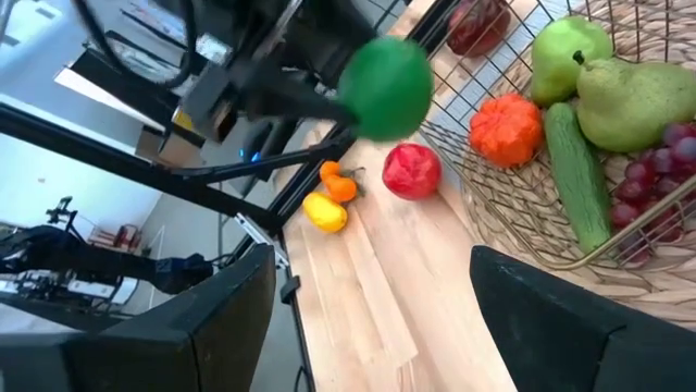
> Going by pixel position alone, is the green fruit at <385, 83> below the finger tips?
No.
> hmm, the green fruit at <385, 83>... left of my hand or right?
Right.
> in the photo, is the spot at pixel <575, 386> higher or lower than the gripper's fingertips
Lower.
